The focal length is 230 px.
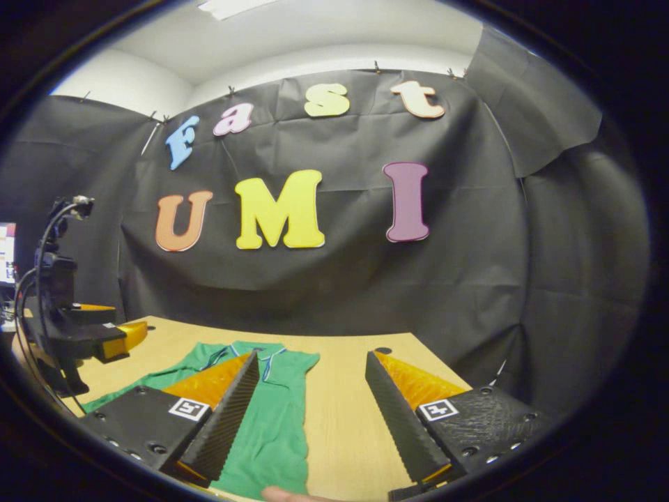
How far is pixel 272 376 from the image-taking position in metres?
0.432

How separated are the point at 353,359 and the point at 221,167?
952 mm

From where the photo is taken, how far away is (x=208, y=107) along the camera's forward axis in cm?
85.4

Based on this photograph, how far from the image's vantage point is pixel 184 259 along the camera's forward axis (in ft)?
2.531

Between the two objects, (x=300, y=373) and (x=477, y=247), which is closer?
(x=300, y=373)

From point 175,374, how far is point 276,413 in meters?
0.287

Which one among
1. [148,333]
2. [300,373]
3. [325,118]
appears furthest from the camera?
[325,118]

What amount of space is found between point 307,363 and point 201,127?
4.228 feet

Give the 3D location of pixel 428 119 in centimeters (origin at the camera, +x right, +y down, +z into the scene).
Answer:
(39.0, -59.1, 68.4)

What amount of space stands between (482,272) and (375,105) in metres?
0.831

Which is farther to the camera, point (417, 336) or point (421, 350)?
point (417, 336)

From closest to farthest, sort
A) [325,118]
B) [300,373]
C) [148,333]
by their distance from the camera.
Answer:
[300,373] < [148,333] < [325,118]

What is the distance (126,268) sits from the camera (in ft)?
2.515

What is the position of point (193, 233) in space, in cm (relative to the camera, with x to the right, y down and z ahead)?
(-57.7, -8.8, 78.2)

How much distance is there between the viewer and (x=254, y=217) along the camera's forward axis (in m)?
0.769

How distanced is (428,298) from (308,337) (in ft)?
1.427

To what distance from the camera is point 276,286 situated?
74.4 centimetres

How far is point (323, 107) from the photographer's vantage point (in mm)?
768

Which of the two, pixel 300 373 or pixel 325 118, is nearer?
pixel 300 373

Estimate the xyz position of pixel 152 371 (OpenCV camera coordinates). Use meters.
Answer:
(-0.447, 0.346, 0.334)

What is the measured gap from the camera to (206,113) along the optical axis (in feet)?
2.789

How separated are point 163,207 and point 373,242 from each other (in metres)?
0.960

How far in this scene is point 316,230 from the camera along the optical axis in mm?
741
